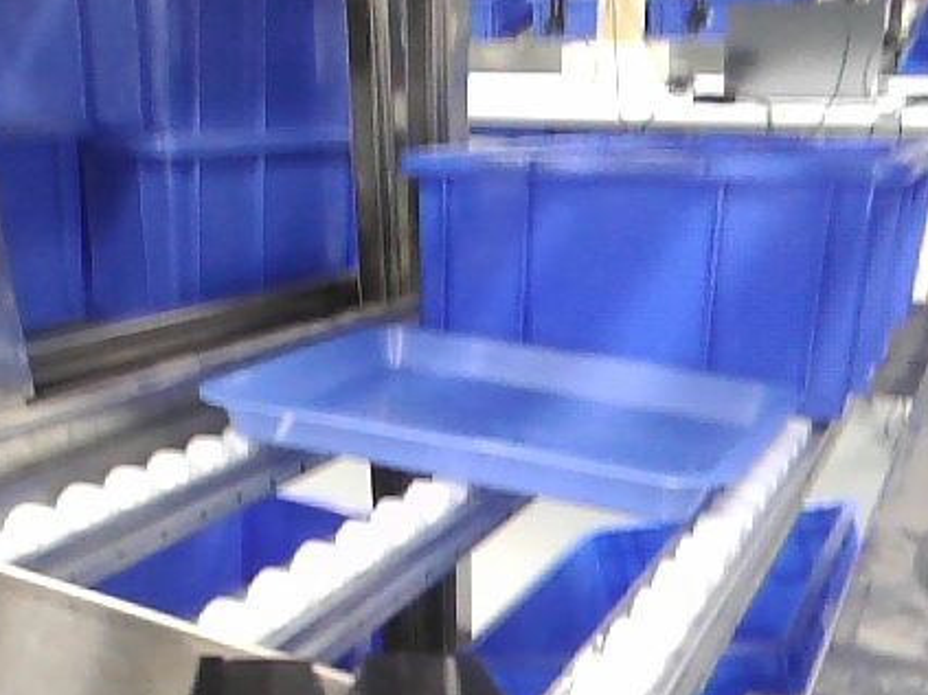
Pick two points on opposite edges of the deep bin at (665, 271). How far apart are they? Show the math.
Physical size ~ 36.0 cm
Endpoints: (425, 264), (914, 280)
Apparent size = sqrt((914 - 425)**2 + (280 - 264)**2) = 489 px
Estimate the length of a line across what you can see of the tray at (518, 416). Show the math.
Physical size ~ 33.0 cm
Endpoints: (244, 368), (754, 458)
Apparent size = sqrt((754 - 244)**2 + (458 - 368)**2) = 518 px
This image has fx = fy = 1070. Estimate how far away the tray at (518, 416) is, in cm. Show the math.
Distance from the camera = focal length * physical size / apparent size = 1070 * 33.0 / 518 = 68.2 cm
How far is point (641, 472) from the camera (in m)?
0.54
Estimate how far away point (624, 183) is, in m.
0.73
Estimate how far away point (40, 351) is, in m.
0.76
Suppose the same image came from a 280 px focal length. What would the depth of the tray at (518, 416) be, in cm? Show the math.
Distance from the camera = focal length * physical size / apparent size = 280 * 33.0 / 518 = 17.8 cm
